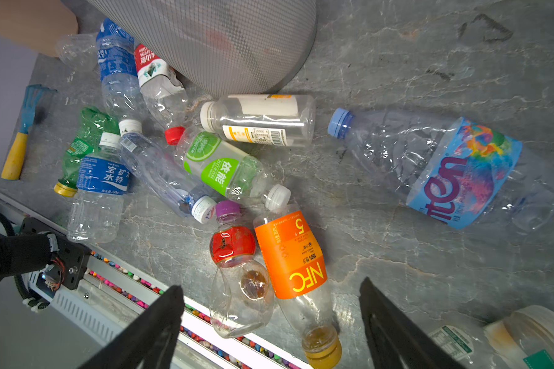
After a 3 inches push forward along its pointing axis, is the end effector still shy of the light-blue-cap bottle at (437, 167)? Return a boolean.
true
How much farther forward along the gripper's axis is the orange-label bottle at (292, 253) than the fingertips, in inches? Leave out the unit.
4.0
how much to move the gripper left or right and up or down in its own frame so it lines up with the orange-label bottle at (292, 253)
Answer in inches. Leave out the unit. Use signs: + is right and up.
(1.0, -3.1)
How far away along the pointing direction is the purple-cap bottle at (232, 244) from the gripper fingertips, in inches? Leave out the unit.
4.9
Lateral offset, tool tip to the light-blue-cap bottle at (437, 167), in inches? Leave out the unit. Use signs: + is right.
6.2
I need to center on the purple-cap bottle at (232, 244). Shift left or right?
left
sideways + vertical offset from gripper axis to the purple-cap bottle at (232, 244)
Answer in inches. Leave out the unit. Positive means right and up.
(-1.7, -3.4)
